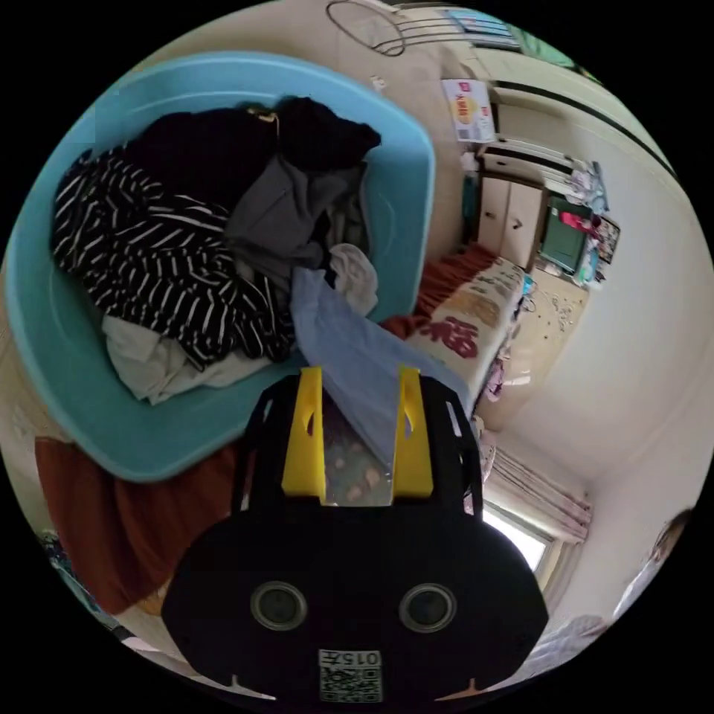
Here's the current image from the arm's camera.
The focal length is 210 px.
Question: Need the camera-distance difference: point (x=429, y=292) minus point (x=262, y=191).
Answer: approximately 37.4 centimetres

Question: Depth to point (x=488, y=336), please.
Answer: approximately 46.8 centimetres

Question: How much distance separates the camera from point (x=289, y=370)?
Answer: approximately 31.7 centimetres

Question: How far is point (x=496, y=377) from me, looking through this camera?
Answer: approximately 165.4 centimetres

